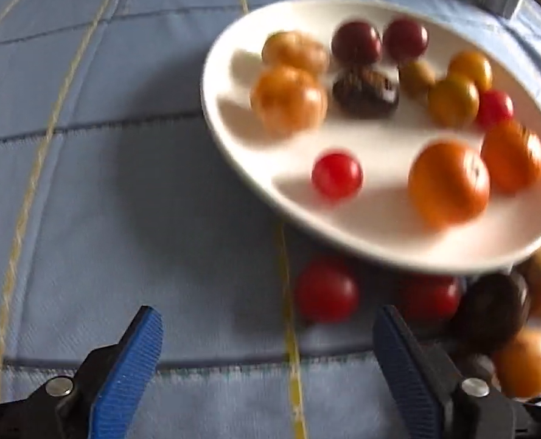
**Tell me how far into the scene pixel (254, 397) sits, measured from the camera. (in centimeters) Answer in JSON.**
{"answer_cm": 16}

**How far is pixel (358, 356) located from pixel (476, 130) in centimeters? Answer in JSON.**
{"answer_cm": 19}

**What's the distance to pixel (130, 31) from the camera position in centimeters? Answer in JSON.**
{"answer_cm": 31}

